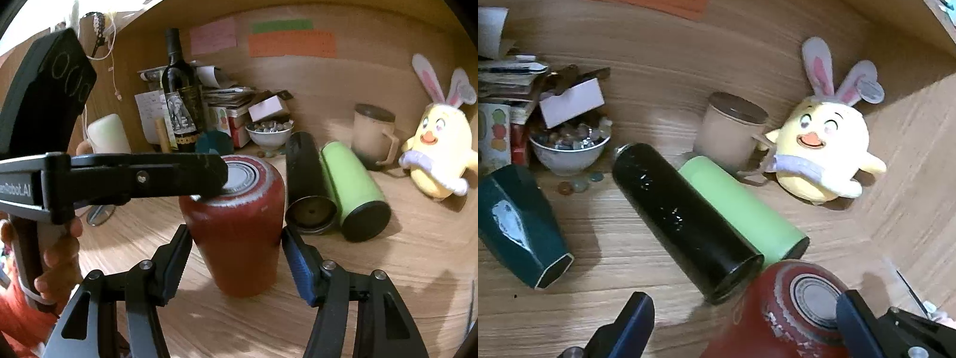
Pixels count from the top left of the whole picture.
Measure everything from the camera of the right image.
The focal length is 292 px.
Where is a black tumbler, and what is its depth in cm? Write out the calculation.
Pixel: (688, 217)
Endpoints: (657, 237), (704, 199)
Span in pixels = sqrt((704 - 657)^2 + (237 - 199)^2) = 60 px
True span ≈ 5.8 cm
Distance from the camera = focal length * true span / span in pixels = 292 * 5.8 / 60 = 28.2 cm
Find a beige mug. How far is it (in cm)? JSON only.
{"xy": [731, 127], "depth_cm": 38.2}
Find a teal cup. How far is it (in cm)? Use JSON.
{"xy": [519, 226], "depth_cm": 16.7}
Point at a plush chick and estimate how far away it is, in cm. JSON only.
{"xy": [820, 150], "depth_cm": 43.1}
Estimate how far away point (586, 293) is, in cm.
21.6
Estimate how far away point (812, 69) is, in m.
0.44
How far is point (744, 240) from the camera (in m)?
0.26
